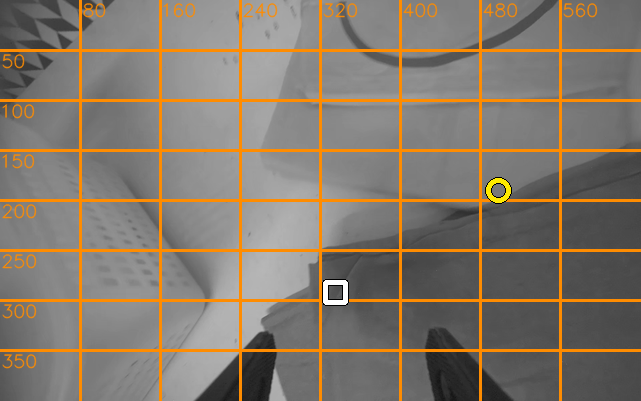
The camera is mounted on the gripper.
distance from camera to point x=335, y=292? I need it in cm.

15.2 centimeters from the camera.

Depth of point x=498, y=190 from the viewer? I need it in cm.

Estimated at 13.0 centimeters.

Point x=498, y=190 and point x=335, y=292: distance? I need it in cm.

It's about 11.4 centimeters.

